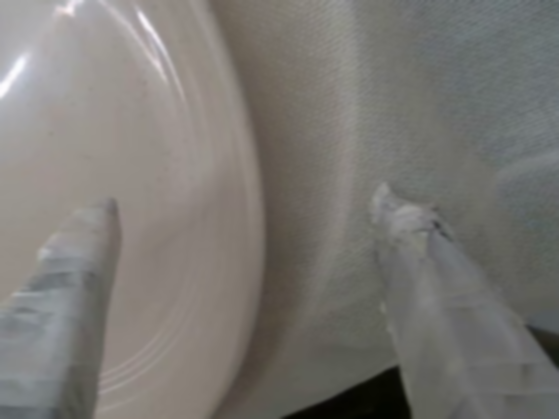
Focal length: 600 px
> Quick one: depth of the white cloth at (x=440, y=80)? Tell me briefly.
0.123 m, roughly.
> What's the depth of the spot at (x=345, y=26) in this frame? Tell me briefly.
Approximately 0.116 m.
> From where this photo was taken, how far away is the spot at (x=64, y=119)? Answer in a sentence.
The camera is 0.144 m from the spot at (x=64, y=119).
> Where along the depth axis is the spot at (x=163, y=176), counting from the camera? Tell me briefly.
Roughly 0.140 m from the viewpoint.
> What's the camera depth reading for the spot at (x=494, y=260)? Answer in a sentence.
That's 0.144 m.
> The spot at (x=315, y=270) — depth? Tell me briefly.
Roughly 0.141 m.
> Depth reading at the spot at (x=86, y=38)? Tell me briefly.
Depth: 0.134 m.
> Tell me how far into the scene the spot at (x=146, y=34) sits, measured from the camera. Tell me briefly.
Maybe 0.128 m.
